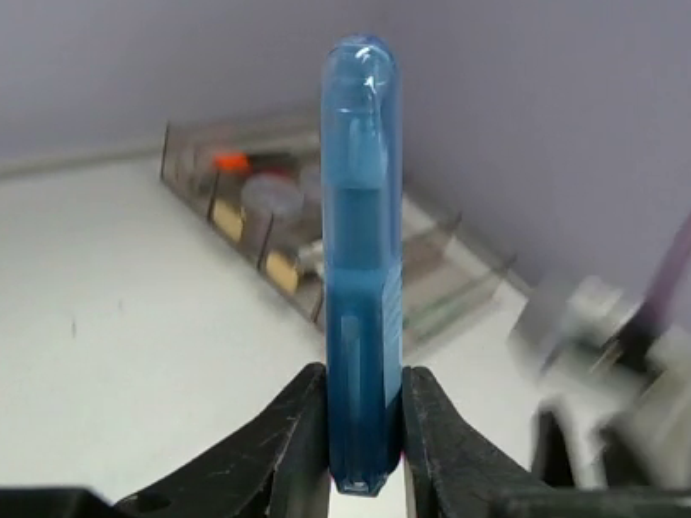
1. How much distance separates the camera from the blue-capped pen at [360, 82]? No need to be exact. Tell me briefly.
From the viewpoint of this photo, the blue-capped pen at [360, 82] is 4 inches away.
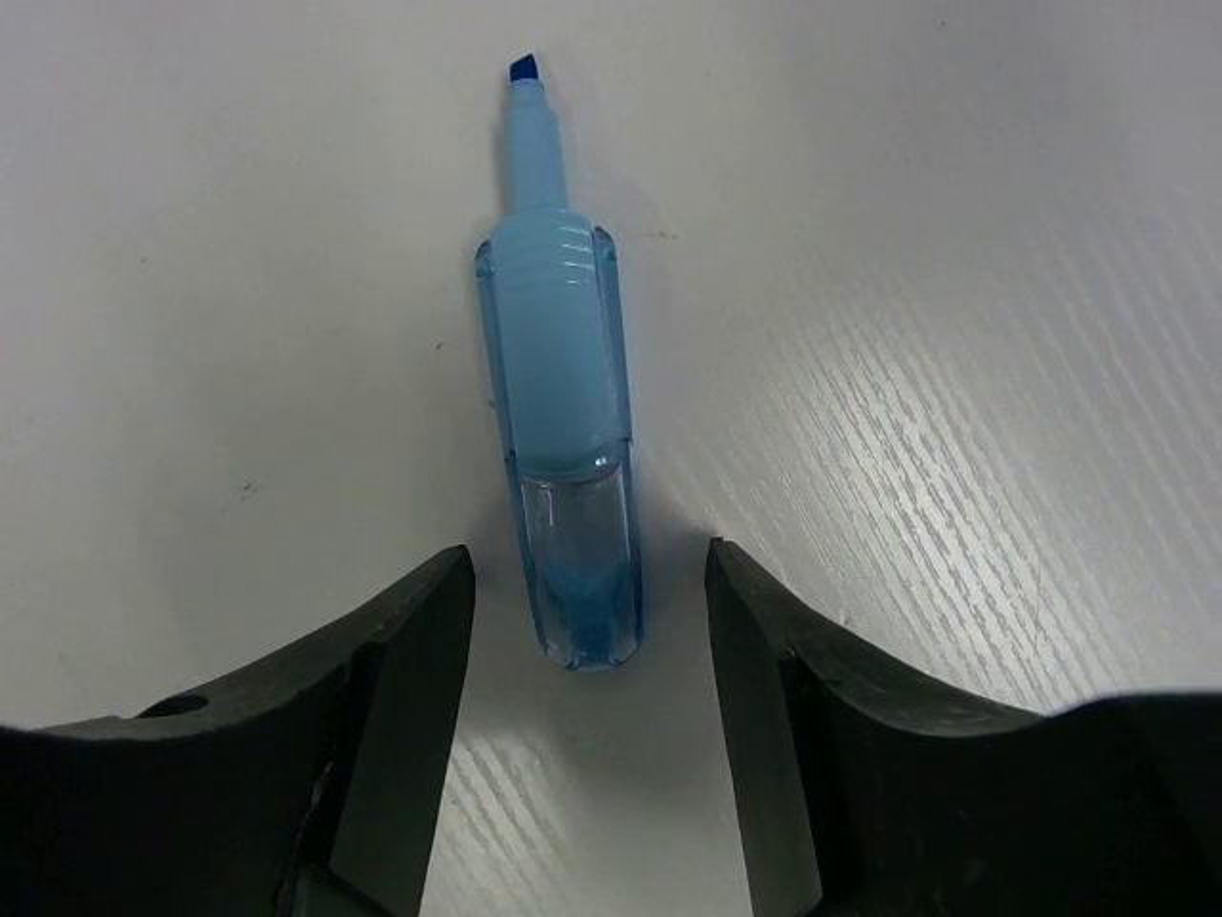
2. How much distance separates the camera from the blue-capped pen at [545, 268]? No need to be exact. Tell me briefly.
From the viewpoint of this photo, the blue-capped pen at [545, 268] is 5 inches away.
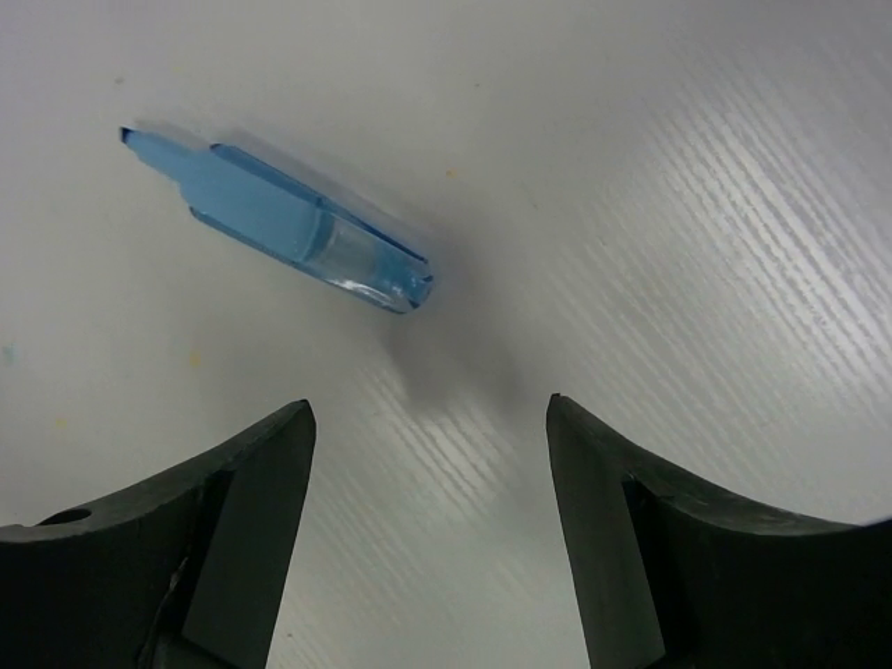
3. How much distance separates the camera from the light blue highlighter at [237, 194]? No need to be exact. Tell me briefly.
From the viewpoint of this photo, the light blue highlighter at [237, 194] is 7 inches away.
